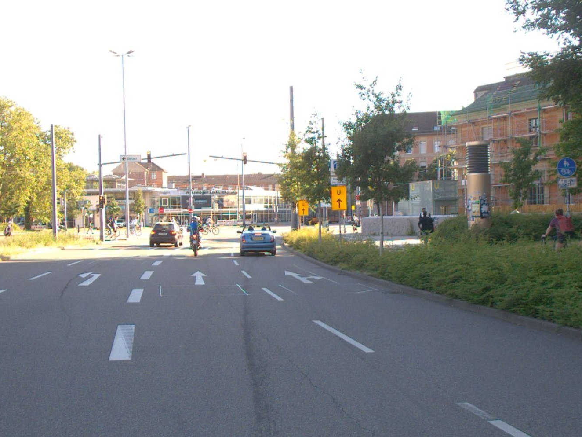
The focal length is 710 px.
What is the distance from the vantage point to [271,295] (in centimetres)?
1545

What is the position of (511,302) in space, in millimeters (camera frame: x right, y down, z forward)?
(3539, 1288, 11409)

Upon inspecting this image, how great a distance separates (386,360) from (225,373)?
189 cm

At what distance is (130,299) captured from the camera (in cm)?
1452

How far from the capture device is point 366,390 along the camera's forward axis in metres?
6.66

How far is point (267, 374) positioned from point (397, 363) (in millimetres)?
1516

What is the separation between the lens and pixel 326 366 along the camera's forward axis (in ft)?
25.2

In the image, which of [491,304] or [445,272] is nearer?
[491,304]

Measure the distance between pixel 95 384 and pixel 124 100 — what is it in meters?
53.2

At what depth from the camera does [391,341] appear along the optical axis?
943cm

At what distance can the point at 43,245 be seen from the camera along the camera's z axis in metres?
35.7

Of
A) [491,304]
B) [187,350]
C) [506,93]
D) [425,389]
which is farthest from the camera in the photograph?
[506,93]

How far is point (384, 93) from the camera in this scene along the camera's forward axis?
2098 cm

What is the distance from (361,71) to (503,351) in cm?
1325

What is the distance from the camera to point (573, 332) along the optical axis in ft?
32.1

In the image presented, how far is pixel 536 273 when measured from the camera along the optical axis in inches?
444

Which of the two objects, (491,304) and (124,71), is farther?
(124,71)

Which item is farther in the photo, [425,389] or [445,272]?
[445,272]

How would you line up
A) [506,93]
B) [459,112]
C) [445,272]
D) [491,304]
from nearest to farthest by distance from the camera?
[491,304], [445,272], [506,93], [459,112]

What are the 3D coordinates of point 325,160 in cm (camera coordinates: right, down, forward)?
(154, -245, 3174)

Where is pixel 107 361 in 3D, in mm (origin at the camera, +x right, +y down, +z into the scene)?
(-2071, 1541, 7999)

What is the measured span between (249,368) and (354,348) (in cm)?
174

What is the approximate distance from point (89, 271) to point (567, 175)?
1550 centimetres
